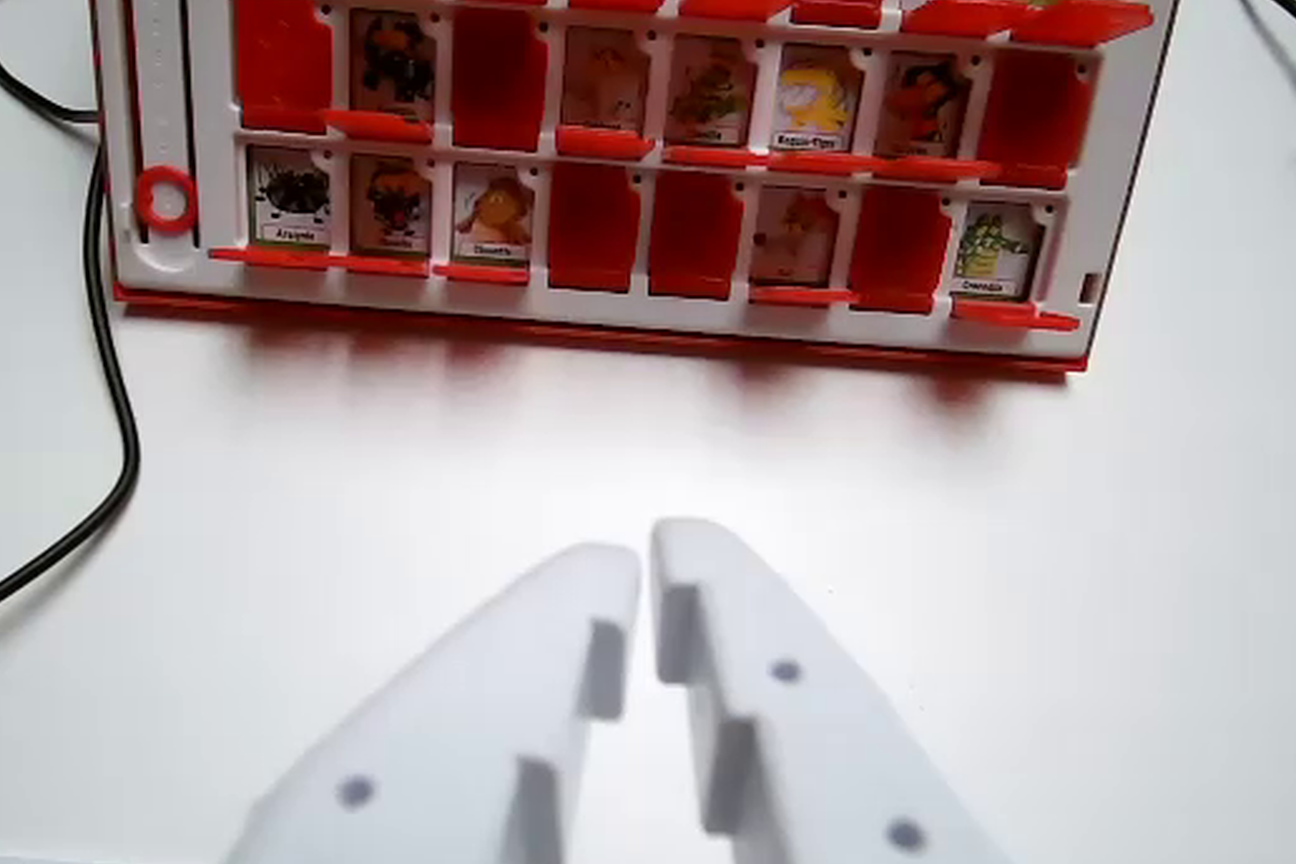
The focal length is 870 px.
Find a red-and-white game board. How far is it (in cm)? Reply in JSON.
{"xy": [621, 267], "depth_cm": 27.2}
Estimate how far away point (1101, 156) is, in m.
0.26
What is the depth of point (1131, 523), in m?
0.26
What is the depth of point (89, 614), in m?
0.23
